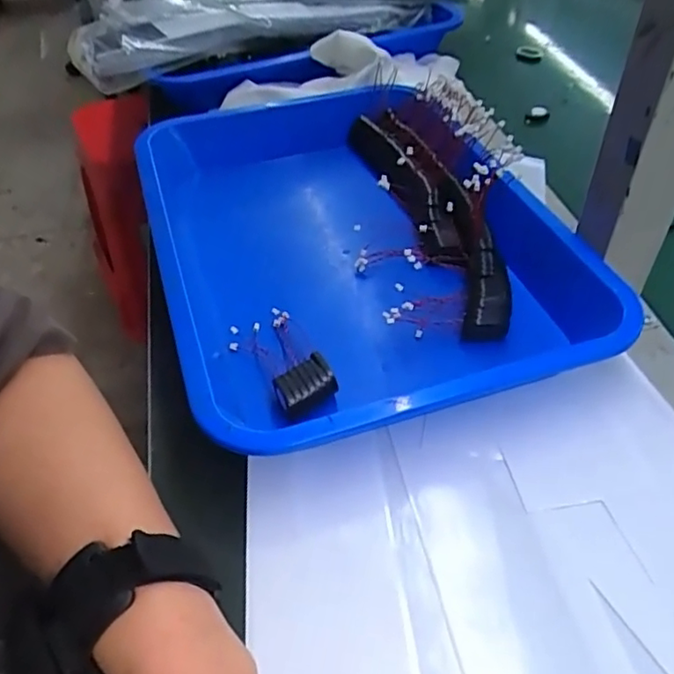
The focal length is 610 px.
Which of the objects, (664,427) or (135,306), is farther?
(135,306)

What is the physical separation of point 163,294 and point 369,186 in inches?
9.21

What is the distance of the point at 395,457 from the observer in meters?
0.348

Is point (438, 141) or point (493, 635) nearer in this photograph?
point (493, 635)

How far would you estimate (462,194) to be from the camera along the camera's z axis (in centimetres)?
48.0

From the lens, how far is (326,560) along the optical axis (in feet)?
1.004

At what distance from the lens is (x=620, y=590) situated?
0.952 feet

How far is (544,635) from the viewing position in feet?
0.919

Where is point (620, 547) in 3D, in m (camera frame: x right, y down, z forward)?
(0.142, 0.105, 0.306)

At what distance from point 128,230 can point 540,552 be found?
107.5 cm

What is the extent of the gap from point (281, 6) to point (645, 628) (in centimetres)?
62.5

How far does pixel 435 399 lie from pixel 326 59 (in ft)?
1.340

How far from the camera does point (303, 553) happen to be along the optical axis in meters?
0.308

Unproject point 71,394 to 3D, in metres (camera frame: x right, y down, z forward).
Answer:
(-0.134, 0.029, 0.311)

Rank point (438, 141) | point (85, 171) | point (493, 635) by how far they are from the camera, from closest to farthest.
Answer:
point (493, 635), point (438, 141), point (85, 171)

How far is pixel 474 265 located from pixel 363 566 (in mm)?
216

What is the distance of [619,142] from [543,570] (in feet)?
0.831

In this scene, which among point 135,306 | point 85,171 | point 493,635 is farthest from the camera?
point 135,306

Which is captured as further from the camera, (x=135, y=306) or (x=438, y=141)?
(x=135, y=306)

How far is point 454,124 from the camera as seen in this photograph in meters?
0.482

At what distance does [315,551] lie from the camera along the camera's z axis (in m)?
0.309

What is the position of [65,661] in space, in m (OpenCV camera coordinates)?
(-0.112, 0.133, 0.253)

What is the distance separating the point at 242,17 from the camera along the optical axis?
0.621m
